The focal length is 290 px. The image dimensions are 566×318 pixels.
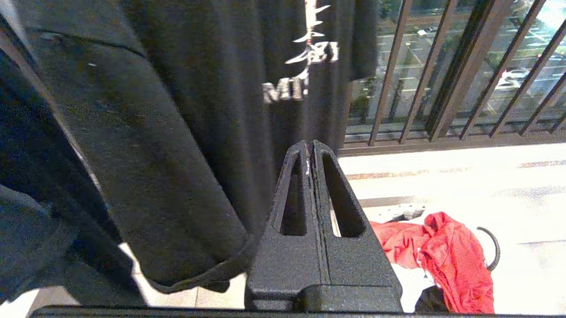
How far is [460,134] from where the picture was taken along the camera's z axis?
1180 millimetres

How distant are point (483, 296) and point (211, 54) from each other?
0.90m

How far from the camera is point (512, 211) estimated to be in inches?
51.45

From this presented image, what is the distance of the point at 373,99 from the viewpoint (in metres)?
1.04

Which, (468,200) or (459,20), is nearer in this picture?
(459,20)

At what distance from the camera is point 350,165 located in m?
1.17

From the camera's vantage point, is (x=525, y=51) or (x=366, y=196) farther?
(x=366, y=196)

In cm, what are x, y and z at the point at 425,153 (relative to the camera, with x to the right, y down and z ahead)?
(58.7, -3.2, 119.6)

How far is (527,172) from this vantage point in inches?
48.91

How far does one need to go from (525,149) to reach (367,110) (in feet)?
2.33

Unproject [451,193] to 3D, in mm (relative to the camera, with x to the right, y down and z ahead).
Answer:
(771, 145, 1323)

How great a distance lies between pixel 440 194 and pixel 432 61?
0.66 meters

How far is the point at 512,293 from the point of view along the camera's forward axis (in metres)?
1.10

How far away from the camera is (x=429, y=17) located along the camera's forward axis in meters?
0.84

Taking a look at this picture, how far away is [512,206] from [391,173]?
0.67 metres

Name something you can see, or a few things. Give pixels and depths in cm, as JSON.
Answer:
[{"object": "floor", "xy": [464, 177], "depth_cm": 124.2}]

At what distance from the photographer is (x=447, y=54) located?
938 mm

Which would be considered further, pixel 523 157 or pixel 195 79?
pixel 523 157
